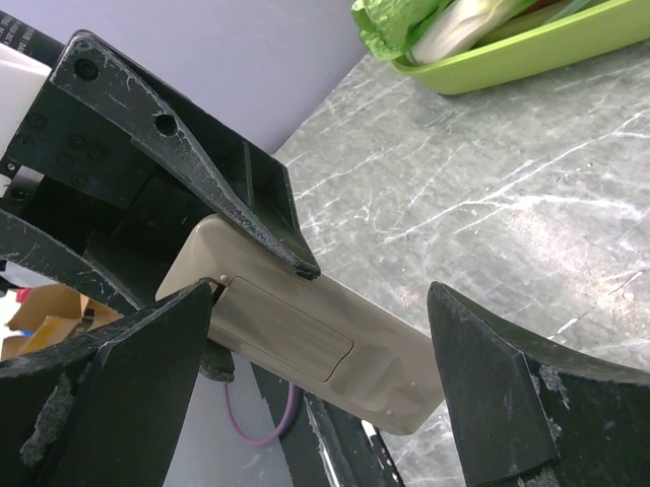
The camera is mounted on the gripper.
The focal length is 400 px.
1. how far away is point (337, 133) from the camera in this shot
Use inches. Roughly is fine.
24
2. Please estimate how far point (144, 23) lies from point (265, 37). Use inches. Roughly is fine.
7
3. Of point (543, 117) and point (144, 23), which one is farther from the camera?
point (144, 23)
